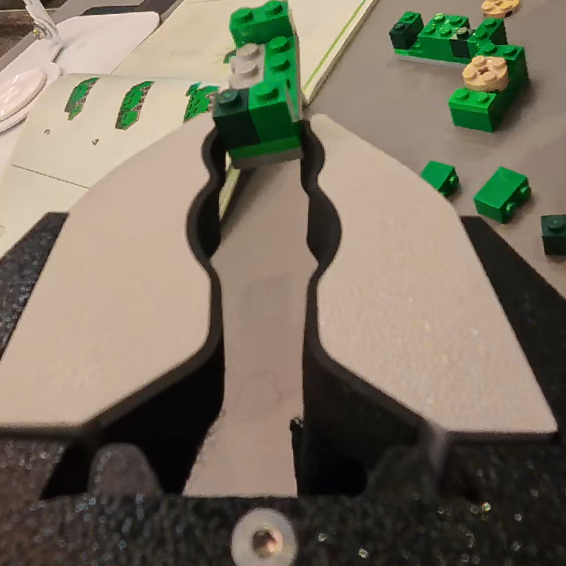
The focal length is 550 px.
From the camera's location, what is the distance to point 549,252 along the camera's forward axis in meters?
0.173

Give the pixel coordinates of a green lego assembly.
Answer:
[263, 71]

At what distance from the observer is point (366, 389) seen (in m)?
0.072

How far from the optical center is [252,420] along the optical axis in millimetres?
186

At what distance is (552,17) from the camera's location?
227 millimetres

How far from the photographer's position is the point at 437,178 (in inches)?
7.69

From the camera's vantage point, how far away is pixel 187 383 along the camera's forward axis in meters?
0.073

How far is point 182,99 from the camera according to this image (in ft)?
0.851

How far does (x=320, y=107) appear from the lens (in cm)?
25.7
